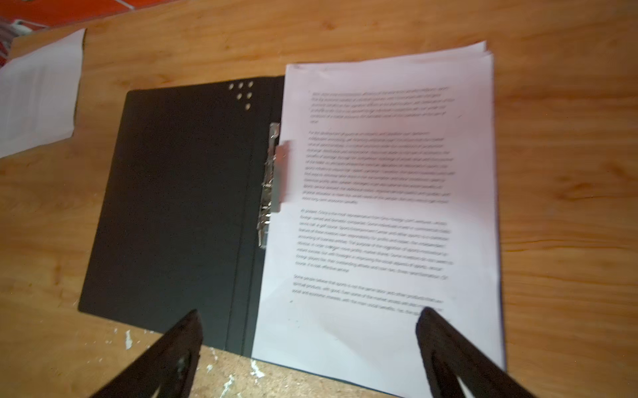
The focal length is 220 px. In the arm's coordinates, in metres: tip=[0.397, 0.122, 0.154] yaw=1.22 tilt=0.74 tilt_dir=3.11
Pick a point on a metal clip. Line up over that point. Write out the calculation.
Metal clip: pixel (276, 179)
Going straight down, the gripper lands at: (346, 278)
Error right in the picture ≈ -0.075 m
Error up in the picture ≈ 0.099 m
Picture right, in the arm's axes = (cos(yaw), sin(yaw)) = (cos(1.22), sin(1.22)) = (0.344, 0.939)
Picture up, in the arm's axes = (-sin(yaw), cos(yaw)) = (-0.939, 0.344)
Move = error right × picture right + error up × picture up = -0.075 × (0.344, 0.939) + 0.099 × (-0.939, 0.344) = (-0.119, -0.036) m
New position = tip + move = (0.397, 0.122) + (-0.119, -0.036) = (0.278, 0.086) m
Distance to move = √((-0.119)² + (-0.036)²) = 0.124 m
Lined up already (within 0.02 m)? 0.124 ≥ 0.02, so no
